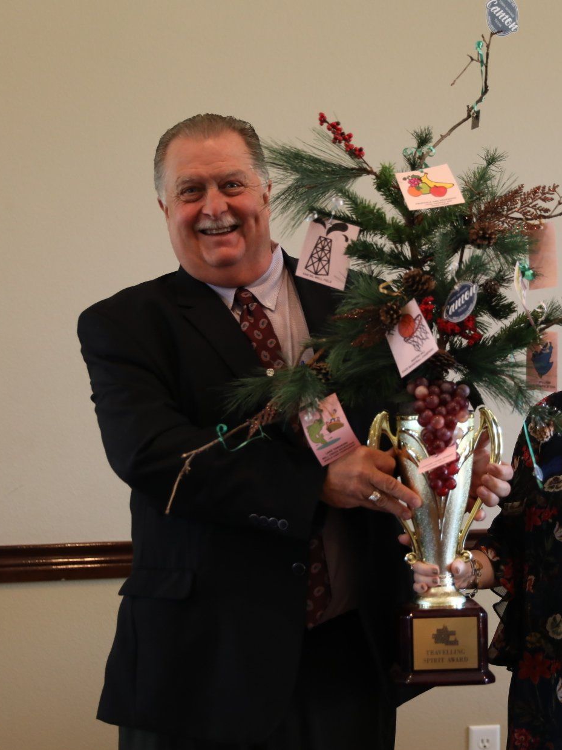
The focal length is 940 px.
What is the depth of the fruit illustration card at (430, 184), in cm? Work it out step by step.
Endpoints: (402, 193), (457, 182)
Physical size ≈ 8.2 cm
Size in pixels = √((457 - 402)² + (193 - 182)²) = 56 px
Depth = focal length · physical size / size in pixels = 940 · 8.2 / 56 = 137.6 cm
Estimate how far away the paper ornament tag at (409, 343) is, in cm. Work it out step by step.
Endpoints: (402, 308), (427, 359)
Physical size ≈ 8.0 cm
Size in pixels = √((427 - 402)² + (359 - 308)²) = 57 px
Depth = focal length · physical size / size in pixels = 940 · 8.0 / 57 = 131.9 cm
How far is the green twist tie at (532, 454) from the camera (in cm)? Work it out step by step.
Endpoints: (523, 423), (543, 488)
Physical size ≈ 11.4 cm
Size in pixels = √((543 - 523)² + (488 - 423)²) = 68 px
Depth = focal length · physical size / size in pixels = 940 · 11.4 / 68 = 157.6 cm
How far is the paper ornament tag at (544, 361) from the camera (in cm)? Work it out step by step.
Endpoints: (548, 331), (547, 392)
Physical size ≈ 9.2 cm
Size in pixels = √((548 - 547)² + (392 - 331)²) = 61 px
Depth = focal length · physical size / size in pixels = 940 · 9.2 / 61 = 141.8 cm
